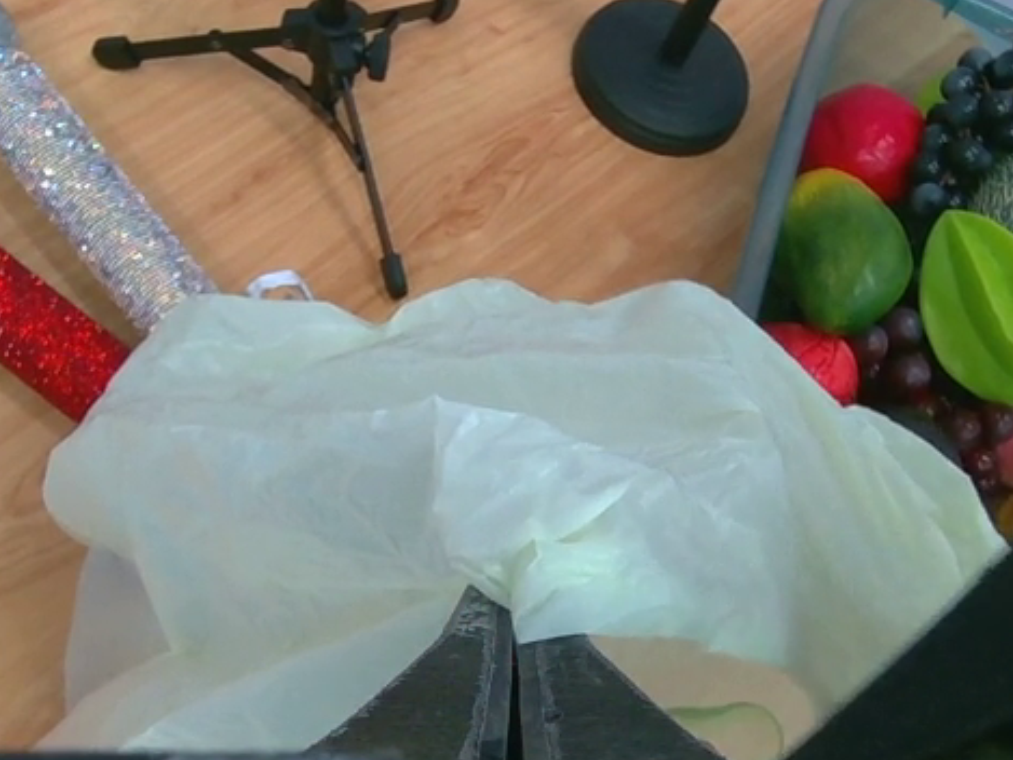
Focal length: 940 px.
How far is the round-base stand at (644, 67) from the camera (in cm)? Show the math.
Physical size ≈ 10.7 cm
Endpoints: (581, 30), (739, 123)
Size in pixels = √((739 − 581)² + (123 − 30)²) = 183 px
Depth = focal length × physical size / size in pixels = 940 × 10.7 / 183 = 55.0 cm
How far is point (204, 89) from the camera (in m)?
0.482
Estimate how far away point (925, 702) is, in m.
0.138
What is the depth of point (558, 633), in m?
0.113
